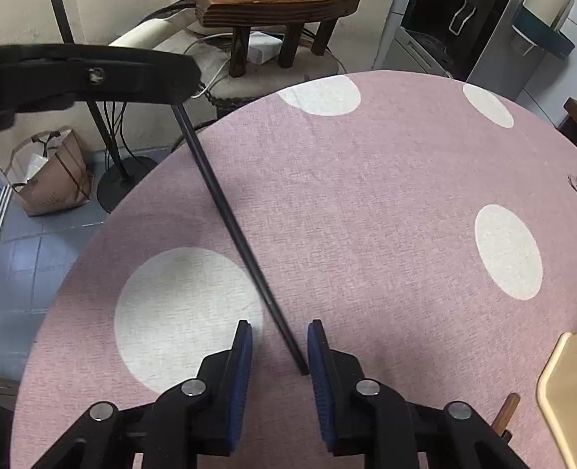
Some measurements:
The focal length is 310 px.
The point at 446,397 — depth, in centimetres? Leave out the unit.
11.5
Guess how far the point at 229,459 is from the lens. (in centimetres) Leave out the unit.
9.5
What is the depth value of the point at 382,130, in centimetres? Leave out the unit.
20.1
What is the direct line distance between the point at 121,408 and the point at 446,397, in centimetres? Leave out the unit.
14.5
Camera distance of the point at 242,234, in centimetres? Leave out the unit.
14.6
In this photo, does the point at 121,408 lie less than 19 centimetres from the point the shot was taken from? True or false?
True.
